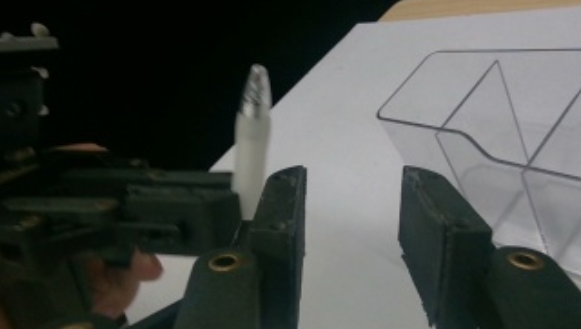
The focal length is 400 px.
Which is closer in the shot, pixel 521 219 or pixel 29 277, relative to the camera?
pixel 29 277

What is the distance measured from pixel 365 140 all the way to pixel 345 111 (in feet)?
0.242

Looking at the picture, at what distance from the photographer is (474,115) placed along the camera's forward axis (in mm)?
210

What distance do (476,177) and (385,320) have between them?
0.371 ft

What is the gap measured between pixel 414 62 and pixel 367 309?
299mm

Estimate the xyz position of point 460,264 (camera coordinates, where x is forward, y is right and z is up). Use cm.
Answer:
(7.2, 3.2, -1.9)

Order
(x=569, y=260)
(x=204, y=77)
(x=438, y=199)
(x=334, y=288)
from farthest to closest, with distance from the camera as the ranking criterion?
(x=204, y=77), (x=334, y=288), (x=569, y=260), (x=438, y=199)

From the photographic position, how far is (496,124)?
0.214 meters

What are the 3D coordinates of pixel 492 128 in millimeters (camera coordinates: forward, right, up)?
(214, 114, 21)

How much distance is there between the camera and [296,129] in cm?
49.5

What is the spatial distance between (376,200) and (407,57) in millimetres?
222

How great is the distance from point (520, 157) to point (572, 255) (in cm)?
6.4

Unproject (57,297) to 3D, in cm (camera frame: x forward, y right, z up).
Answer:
(12.9, -7.4, -4.2)

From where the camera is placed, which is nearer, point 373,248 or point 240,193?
point 240,193

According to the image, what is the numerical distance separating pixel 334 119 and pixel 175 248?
347mm

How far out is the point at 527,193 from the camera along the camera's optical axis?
0.168 metres

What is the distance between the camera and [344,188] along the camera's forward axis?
365mm

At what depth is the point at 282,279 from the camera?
0.227ft

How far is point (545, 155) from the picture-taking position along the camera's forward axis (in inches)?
6.63

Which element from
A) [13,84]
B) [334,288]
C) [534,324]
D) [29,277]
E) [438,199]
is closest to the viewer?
[534,324]

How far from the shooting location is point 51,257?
0.126m

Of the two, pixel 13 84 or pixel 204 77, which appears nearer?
pixel 13 84

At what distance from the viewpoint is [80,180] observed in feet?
0.566
